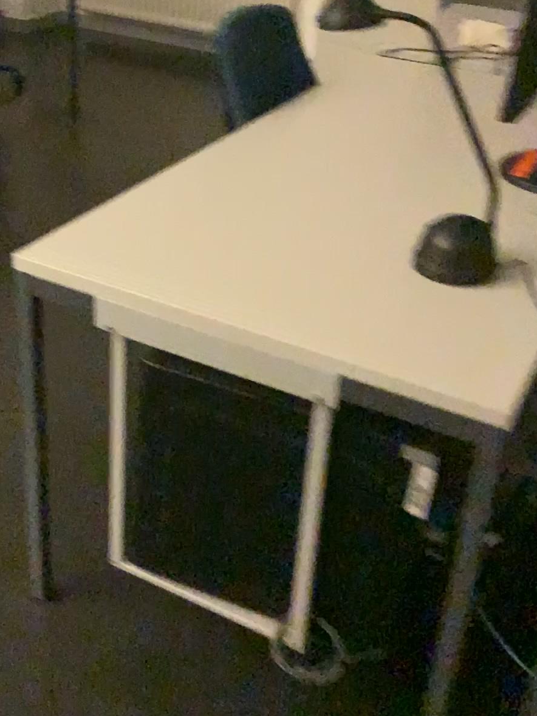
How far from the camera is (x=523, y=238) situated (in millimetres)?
1681

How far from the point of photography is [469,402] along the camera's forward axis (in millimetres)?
1259

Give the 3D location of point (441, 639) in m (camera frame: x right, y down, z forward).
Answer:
(0.30, 0.49, 1.78)

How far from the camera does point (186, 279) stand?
4.84ft

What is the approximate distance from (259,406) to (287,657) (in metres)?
0.55

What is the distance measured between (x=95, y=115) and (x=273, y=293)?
10.2 ft

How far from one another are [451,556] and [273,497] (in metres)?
0.30

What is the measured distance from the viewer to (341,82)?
2557 millimetres

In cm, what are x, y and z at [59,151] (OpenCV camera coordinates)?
(-86, -85, 389)

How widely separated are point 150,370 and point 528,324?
58 cm

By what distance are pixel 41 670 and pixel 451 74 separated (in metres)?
1.87

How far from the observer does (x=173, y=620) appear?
73.0 inches

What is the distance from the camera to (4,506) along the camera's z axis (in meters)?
2.11

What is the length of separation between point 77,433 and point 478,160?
1.19m

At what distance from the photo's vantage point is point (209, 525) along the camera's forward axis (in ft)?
5.28

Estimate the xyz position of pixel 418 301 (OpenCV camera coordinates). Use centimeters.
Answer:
(23, -9, 147)

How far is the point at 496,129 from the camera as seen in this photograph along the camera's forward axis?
2.30m

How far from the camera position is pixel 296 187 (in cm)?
182
